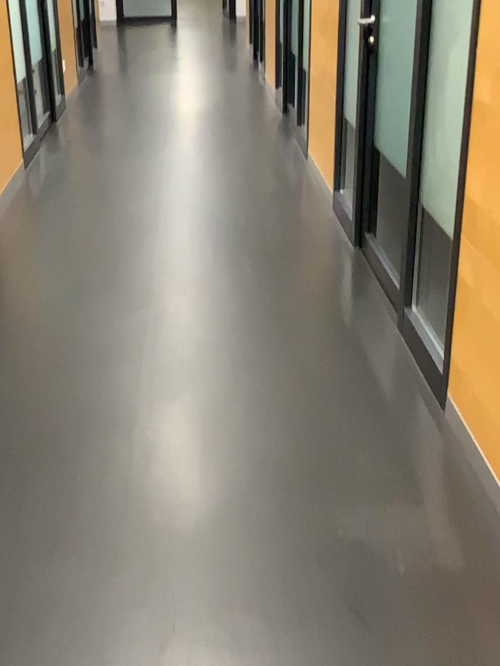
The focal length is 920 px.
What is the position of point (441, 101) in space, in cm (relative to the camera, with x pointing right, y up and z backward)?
(57, 69, -274)

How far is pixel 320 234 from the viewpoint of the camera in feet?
14.6

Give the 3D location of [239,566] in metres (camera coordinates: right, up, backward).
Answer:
(-0.03, -0.54, -2.18)

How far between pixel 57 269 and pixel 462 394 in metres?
2.04

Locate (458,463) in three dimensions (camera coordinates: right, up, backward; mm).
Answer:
(571, -356, -2580)

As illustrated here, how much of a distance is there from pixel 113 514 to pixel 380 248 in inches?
69.3

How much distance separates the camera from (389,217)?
3.45 metres

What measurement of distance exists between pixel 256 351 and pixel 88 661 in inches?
60.0

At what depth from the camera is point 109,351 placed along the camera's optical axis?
129 inches

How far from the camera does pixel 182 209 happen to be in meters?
4.78

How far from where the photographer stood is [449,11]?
2.61 metres

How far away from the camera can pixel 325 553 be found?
223cm

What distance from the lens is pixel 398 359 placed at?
3.19 m

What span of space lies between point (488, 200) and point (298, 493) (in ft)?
2.96

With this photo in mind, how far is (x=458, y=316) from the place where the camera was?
267 centimetres

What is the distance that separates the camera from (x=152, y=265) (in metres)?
4.05
